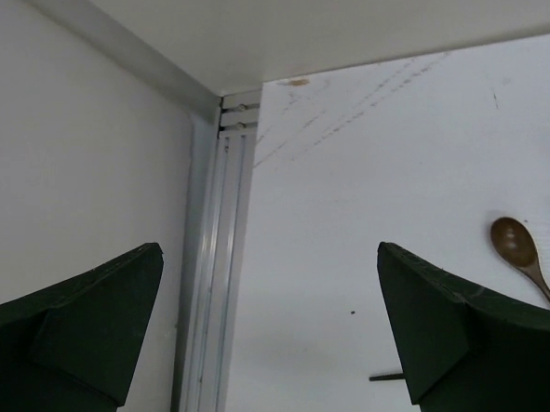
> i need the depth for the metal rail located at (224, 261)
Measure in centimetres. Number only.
51.0
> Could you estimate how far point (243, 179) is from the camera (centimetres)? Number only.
52.5
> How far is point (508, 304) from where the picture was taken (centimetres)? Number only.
8.0
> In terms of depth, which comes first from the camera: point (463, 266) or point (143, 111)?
point (463, 266)
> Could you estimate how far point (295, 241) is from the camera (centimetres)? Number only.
45.3
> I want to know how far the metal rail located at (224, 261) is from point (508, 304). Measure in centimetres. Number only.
45.1
